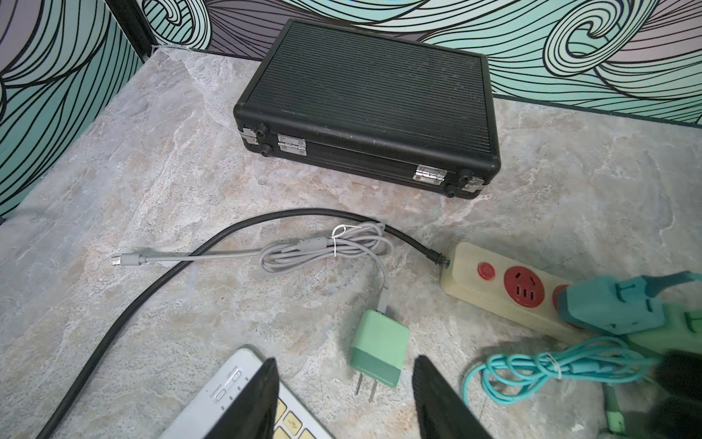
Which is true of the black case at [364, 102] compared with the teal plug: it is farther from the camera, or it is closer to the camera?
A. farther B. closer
A

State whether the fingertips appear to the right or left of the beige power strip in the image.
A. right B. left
B

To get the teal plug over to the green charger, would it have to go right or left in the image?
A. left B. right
A

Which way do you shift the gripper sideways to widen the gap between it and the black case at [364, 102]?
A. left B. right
A

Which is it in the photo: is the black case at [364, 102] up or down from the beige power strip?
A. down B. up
B

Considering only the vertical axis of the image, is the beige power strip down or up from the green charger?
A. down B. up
B

